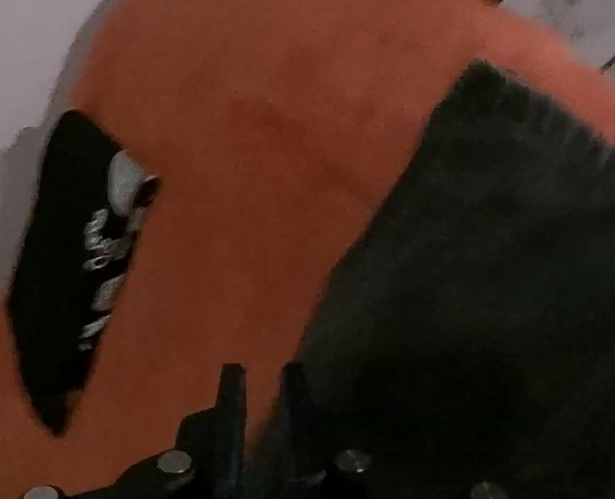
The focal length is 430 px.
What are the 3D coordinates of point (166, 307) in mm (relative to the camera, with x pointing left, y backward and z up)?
(116, -346, -48)

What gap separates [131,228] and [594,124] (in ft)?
1.22

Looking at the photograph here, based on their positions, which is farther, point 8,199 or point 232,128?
point 8,199

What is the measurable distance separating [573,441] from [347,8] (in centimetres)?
29.5

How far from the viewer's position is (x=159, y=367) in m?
0.34

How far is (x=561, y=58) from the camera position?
0.673ft

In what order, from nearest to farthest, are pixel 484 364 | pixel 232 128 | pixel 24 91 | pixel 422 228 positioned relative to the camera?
pixel 484 364 → pixel 422 228 → pixel 232 128 → pixel 24 91

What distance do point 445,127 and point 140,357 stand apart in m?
0.31

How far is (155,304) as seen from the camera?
1.165 ft

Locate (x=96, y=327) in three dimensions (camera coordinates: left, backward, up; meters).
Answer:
(0.212, -0.400, -0.079)

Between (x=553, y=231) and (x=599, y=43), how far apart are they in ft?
1.56

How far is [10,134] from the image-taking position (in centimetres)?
63.7

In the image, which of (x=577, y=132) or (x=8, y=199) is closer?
(x=577, y=132)

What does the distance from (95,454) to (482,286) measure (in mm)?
416

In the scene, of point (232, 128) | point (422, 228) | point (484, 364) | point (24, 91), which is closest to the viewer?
point (484, 364)

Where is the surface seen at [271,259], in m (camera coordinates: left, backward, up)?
(0.024, -0.286, -0.006)

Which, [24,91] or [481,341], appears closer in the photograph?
[481,341]

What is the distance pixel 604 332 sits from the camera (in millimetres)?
135

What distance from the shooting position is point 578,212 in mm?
156

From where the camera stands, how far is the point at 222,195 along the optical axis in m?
0.32

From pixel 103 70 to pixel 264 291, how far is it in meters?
0.42

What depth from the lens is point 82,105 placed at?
1.721 feet

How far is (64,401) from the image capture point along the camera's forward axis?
0.43m
